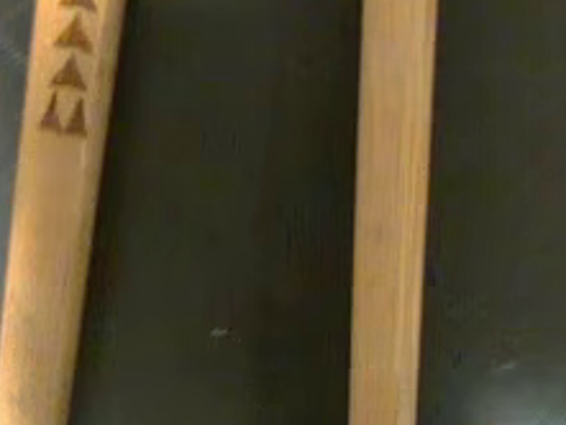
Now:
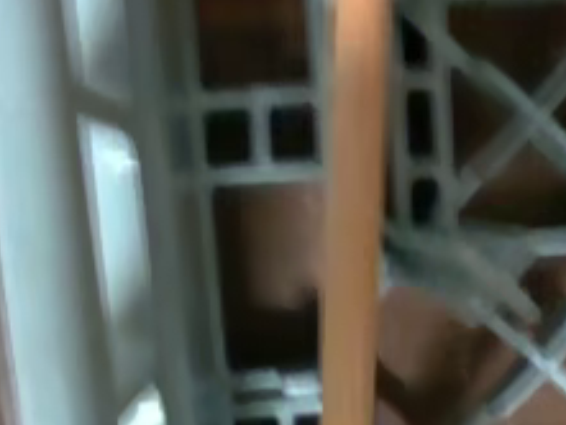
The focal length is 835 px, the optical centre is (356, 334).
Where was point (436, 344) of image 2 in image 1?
out of view
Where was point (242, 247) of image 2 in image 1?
out of view
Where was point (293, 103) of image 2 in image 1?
out of view
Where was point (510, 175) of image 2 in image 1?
out of view
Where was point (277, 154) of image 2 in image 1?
out of view
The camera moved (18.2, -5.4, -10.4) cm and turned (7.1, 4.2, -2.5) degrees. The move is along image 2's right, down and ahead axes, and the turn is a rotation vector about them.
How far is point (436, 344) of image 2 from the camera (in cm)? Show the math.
Same point in image 1: out of view, so can't triangulate
Depth by eye: about 19.3 cm
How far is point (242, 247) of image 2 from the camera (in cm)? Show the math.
Same point in image 1: out of view, so can't triangulate
Depth by eye: about 18.4 cm
